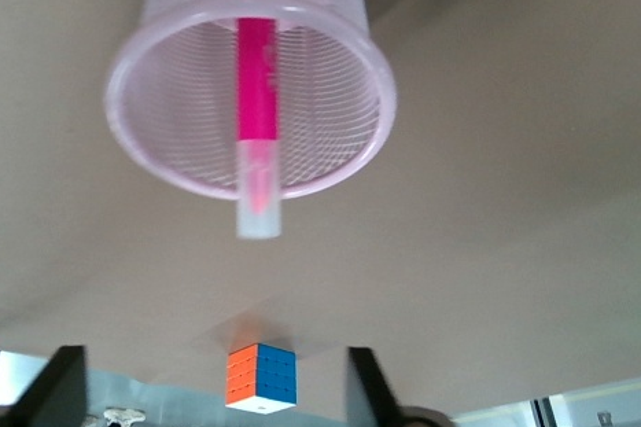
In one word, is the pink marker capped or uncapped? Capped
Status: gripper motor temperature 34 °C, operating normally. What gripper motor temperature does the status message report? 34 °C
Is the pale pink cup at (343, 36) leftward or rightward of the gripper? My answer: right.
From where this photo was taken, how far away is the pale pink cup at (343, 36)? Roughly 13.5 cm.
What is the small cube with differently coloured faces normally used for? Solving as a puzzle
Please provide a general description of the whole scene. A pale pink mesh cup and a bright pink marker appear at the top of the view, against a plain beige surface. A cube with orange, blue and white faces is near the bottom, between two dark gripper fingers. A pale blue background is partly visible along the lower edge.
